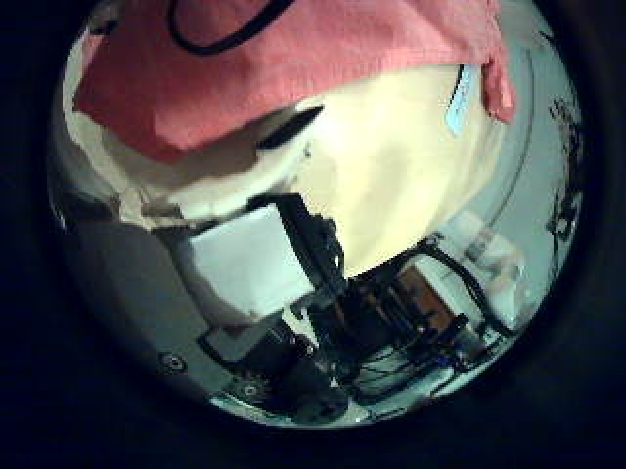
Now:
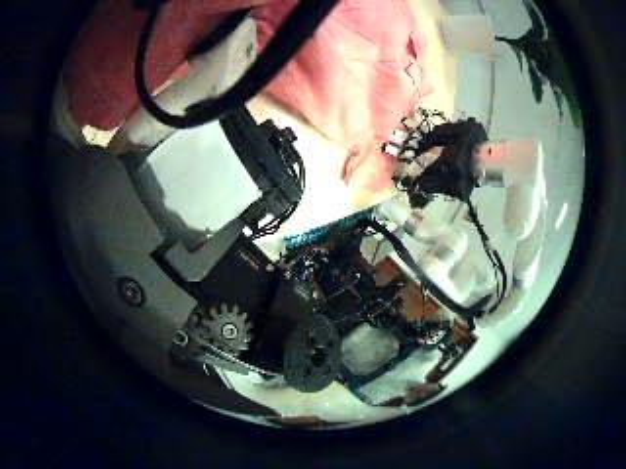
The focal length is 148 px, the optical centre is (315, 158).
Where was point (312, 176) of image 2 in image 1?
[392, 206]
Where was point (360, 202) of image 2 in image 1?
[431, 229]
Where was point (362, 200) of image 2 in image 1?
[434, 226]
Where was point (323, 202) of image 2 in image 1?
[392, 242]
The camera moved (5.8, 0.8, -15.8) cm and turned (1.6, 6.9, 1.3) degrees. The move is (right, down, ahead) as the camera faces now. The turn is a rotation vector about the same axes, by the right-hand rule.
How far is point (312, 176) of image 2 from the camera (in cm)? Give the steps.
Same point in image 1: (392, 206)
Lens distortion: too large to triangulate
Depth ≈ 27.5 cm
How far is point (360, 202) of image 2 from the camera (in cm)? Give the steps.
Same point in image 1: (431, 229)
Lens distortion: too large to triangulate
Depth ≈ 37.3 cm
